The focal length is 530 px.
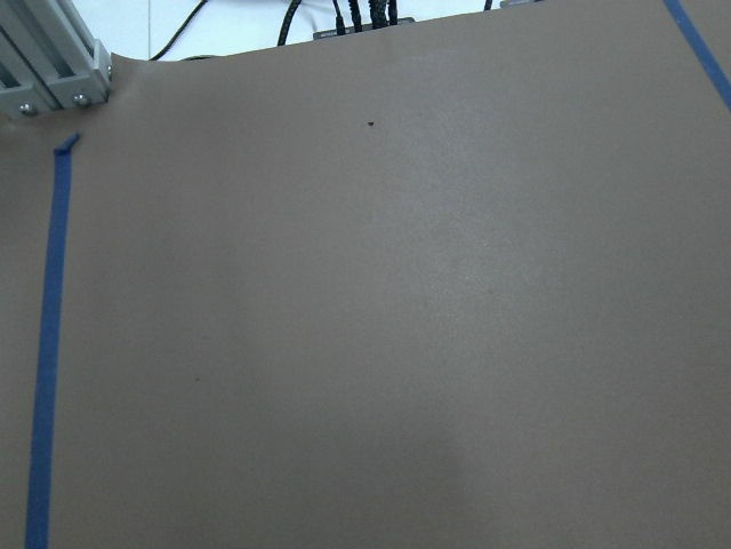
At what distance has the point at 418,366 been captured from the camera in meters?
0.256

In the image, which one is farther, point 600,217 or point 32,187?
point 32,187

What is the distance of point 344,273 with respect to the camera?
280mm

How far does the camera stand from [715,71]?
32.8 cm

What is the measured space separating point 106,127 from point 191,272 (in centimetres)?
12.2

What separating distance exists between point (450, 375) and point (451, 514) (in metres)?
0.061

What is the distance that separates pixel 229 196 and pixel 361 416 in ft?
0.483

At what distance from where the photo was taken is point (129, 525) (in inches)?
9.09

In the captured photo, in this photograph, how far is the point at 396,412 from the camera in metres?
0.247

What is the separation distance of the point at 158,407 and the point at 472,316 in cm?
15.9

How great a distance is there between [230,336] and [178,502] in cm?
7.8

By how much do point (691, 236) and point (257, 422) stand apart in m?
0.243

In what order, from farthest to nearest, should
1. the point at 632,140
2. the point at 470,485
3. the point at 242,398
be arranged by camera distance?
the point at 632,140 → the point at 242,398 → the point at 470,485

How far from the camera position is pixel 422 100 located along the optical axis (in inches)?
12.96

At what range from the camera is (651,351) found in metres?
0.254

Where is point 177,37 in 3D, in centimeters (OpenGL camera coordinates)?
(-18.4, 22.9, -51.4)

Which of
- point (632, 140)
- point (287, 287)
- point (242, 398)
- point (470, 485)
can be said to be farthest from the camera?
point (632, 140)

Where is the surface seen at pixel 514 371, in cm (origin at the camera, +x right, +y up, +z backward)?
(7.1, -4.7, -25.3)

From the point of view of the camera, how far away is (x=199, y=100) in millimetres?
337

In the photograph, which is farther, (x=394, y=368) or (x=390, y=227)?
(x=390, y=227)

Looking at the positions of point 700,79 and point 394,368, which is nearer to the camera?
point 394,368

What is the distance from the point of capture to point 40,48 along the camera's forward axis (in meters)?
0.296

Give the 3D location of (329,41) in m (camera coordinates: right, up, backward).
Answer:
(-0.025, 0.155, -0.354)
